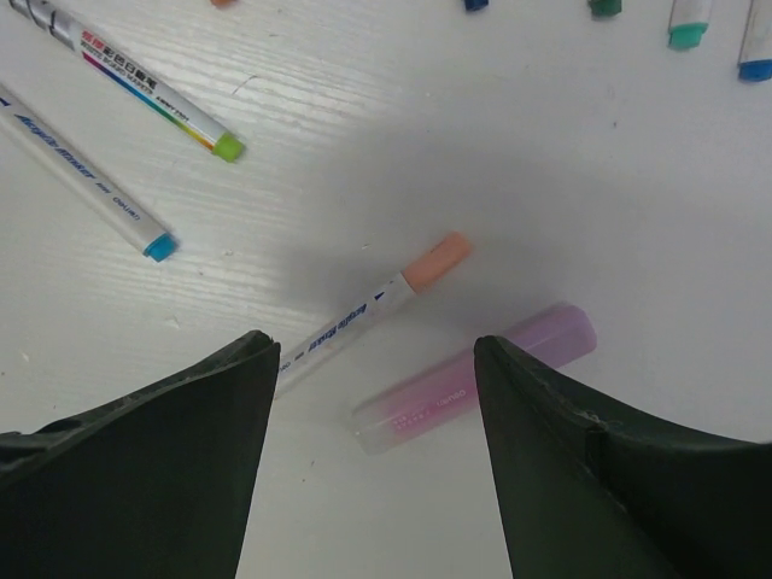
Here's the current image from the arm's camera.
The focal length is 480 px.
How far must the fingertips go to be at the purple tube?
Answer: 80 millimeters
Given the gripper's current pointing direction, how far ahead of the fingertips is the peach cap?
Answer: 58 millimeters
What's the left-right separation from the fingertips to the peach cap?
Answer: 26 millimeters to the right
